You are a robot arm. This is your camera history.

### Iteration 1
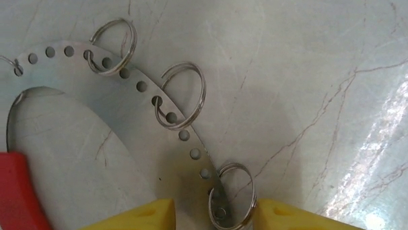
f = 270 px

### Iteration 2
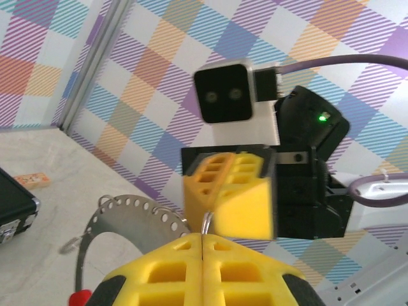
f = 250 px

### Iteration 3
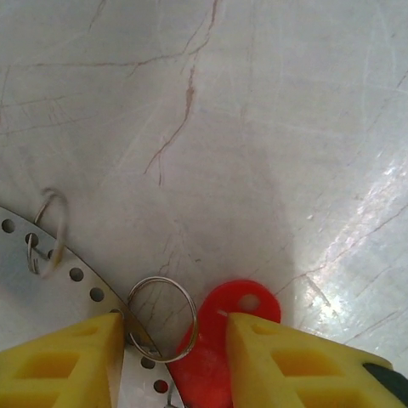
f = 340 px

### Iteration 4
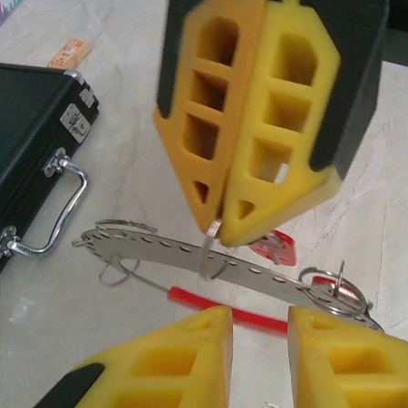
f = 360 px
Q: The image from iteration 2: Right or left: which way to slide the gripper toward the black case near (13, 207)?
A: left
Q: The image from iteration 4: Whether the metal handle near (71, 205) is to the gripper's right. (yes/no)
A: No
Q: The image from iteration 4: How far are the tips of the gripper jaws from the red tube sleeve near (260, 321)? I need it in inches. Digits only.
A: 8.6
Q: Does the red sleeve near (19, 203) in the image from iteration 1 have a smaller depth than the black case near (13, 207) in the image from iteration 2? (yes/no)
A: Yes
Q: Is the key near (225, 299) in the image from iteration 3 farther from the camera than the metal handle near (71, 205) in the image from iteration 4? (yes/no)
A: No
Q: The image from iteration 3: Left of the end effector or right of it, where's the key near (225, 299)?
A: right
